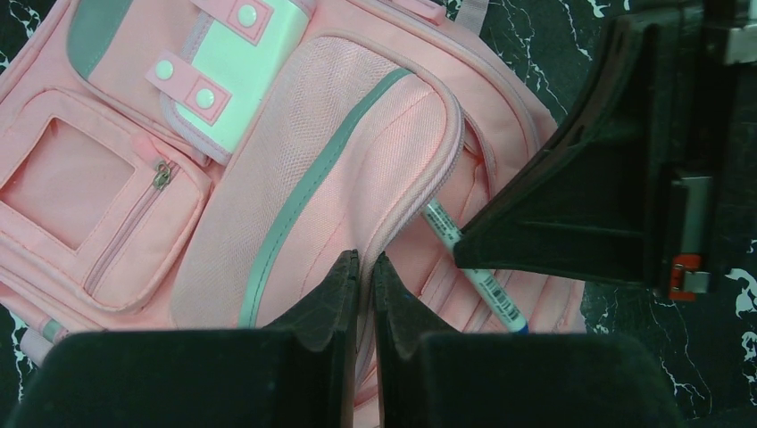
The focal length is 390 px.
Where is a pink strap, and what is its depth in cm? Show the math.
Pixel: (171, 75)
Edge pixels: (178, 101), (198, 71)
Apparent size = √((198 − 178)² + (101 − 71)²) = 36 px
Real size ≈ 2.4 cm
Distance from the camera = focal length × real size / apparent size = 390 × 2.4 / 36 = 26.0 cm
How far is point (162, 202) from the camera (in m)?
0.249
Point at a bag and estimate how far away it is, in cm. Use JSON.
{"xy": [179, 225], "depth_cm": 24.7}
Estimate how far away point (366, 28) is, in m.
0.237
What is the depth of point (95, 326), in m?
0.247
